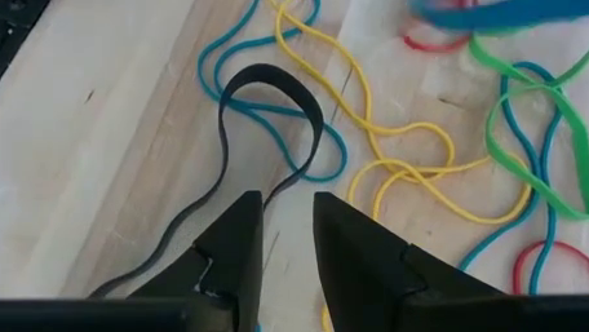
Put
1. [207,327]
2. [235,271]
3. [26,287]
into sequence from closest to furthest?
1. [207,327]
2. [235,271]
3. [26,287]

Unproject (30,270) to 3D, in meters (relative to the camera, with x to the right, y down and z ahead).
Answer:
(-0.108, 0.043, 0.165)

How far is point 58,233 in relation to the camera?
6.67 inches

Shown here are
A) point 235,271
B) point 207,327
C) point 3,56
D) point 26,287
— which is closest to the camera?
point 207,327

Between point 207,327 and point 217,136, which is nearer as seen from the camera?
point 207,327

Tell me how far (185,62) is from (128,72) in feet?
0.089

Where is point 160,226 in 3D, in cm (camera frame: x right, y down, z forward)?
(-5.7, 2.6, 17.6)

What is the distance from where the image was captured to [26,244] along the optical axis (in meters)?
0.167

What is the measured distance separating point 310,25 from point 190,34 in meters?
0.060

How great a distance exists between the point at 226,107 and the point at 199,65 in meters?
0.026

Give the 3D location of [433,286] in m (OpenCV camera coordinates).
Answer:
(0.020, 0.018, 0.066)

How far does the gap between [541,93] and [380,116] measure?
0.276 feet

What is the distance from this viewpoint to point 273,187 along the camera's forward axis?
18.7cm

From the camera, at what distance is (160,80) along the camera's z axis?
0.192 m

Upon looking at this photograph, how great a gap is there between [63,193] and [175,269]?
13.6 cm

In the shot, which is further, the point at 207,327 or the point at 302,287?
the point at 302,287

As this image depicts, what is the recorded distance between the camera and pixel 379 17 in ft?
0.708

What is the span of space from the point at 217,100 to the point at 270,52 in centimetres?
3.6

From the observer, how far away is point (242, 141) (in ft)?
0.622

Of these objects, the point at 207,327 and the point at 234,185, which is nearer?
the point at 207,327

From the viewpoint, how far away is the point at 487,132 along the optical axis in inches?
8.08

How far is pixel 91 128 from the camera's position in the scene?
0.182m

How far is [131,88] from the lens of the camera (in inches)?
7.44
